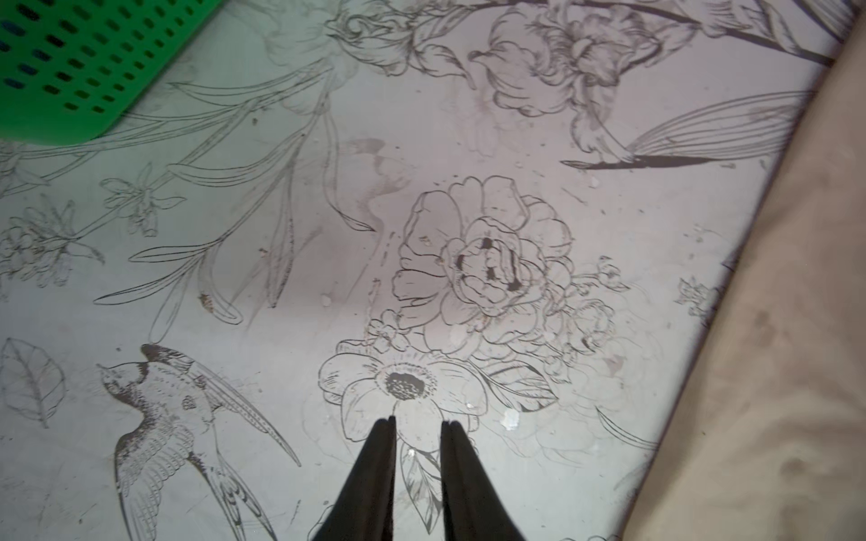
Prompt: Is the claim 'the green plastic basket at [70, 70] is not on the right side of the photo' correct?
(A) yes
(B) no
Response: A

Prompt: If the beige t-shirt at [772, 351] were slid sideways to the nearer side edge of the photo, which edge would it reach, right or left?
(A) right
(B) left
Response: A

